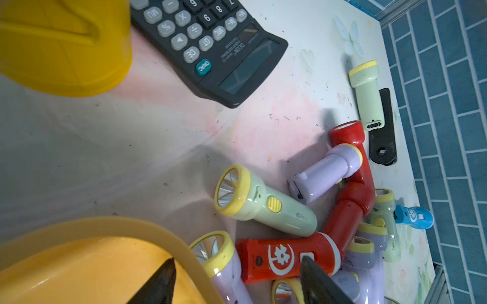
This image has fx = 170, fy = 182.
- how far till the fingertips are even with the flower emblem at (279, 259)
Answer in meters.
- 0.048 meters
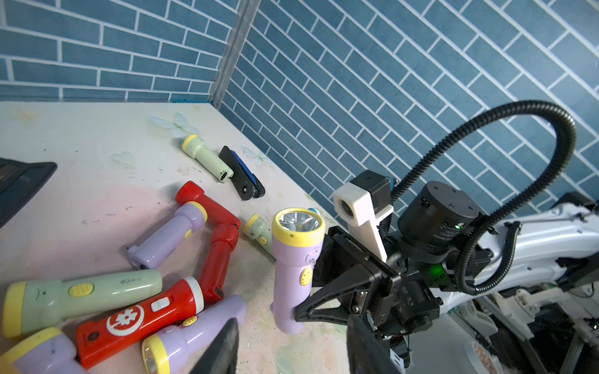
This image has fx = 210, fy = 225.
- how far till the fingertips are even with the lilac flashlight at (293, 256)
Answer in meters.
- 0.077 meters
